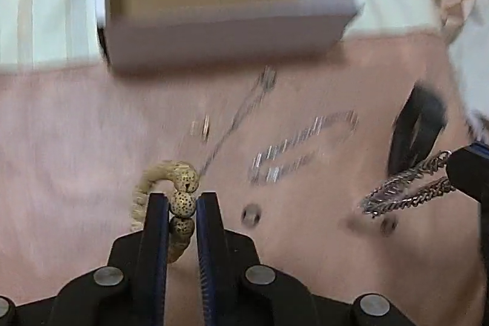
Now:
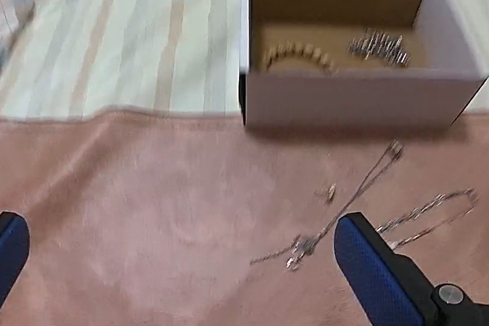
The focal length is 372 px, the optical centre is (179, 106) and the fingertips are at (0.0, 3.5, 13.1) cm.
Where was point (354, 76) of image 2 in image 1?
[221, 15]
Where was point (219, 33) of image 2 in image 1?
out of view
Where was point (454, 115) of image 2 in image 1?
[330, 43]
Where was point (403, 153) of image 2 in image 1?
[277, 82]
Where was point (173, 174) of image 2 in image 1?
[47, 130]
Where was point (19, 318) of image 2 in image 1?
out of view
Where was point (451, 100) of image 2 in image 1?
[326, 29]
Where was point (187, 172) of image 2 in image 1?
[59, 126]
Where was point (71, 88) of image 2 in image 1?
out of view
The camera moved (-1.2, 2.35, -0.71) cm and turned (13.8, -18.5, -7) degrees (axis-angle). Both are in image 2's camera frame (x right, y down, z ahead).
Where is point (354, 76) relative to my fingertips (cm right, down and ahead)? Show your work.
In image 1: (221, 15)
Lens distortion: noticeable, but triangulation still works here
Without the rotation = (221, 15) rotated by (-13.8, 18.5, 7) degrees = (355, 117)
Parallax in y = 117 - 76 = 41 px
Pixels from centre = 117 - 106 = 11 px
Depth = (focal length × move down - pixels from centre × move ahead) / parallax = (372 × 2.35 - 11 × (-0.71)) / 41 = (874.2 - (-7.81)) / 41 = 882.01 / 41 = 21.5 cm
Right of the camera ≈ 11.1 cm
Down from the camera ≈ -1.9 cm
From the fingertips = (right, down, depth) - fingertips = (11.1, -1.9, 21.5) - (0.0, 3.5, 13.1) = (11.1, -5.4, 8.4) cm
Would the fingertips close on that exact spot? no
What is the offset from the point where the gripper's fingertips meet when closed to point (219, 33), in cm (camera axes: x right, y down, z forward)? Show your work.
In image 1: out of view, so can't triangulate
Estimated depth ≈ 33.9 cm
Right of the camera ≈ 3.8 cm
Down from the camera ≈ -6.7 cm
From the fingertips = (right, down, depth) - fingertips = (3.8, -6.7, 33.9) - (0.0, 3.5, 13.1) = (3.8, -10.2, 20.8) cm
Would the fingertips close on that exact spot? no
